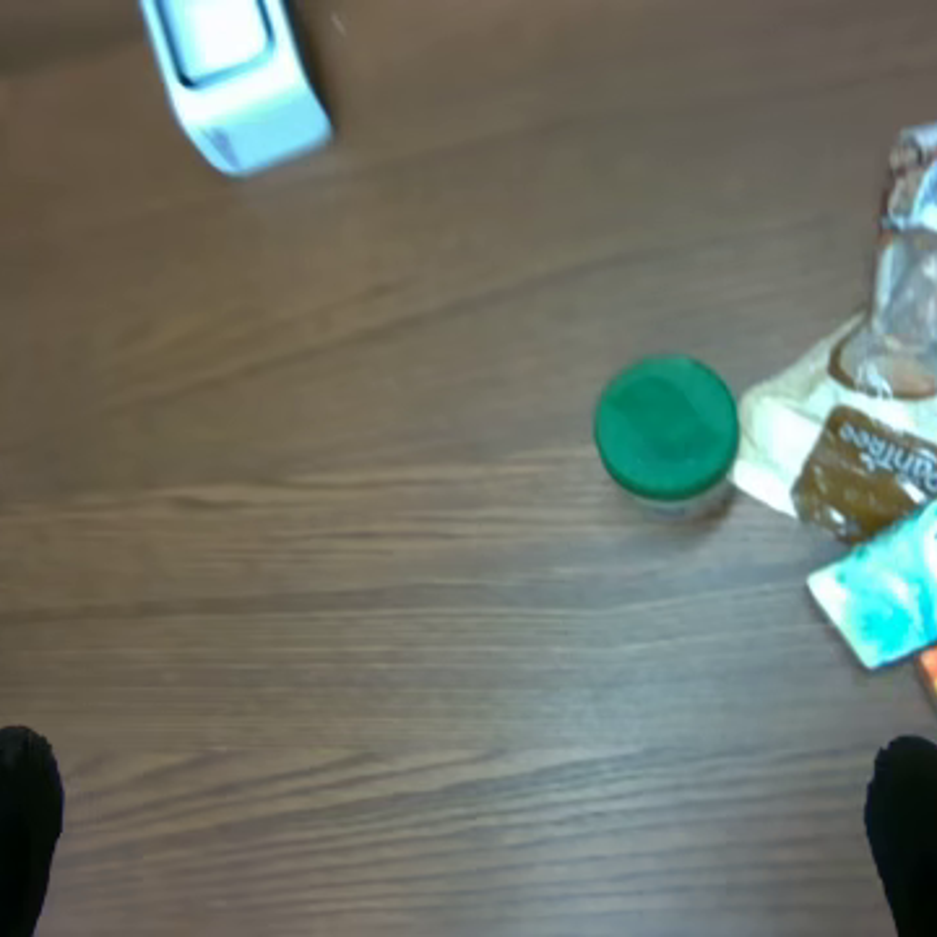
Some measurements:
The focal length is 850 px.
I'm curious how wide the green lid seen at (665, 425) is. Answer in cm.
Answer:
6.3
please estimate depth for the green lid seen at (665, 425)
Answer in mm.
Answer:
382
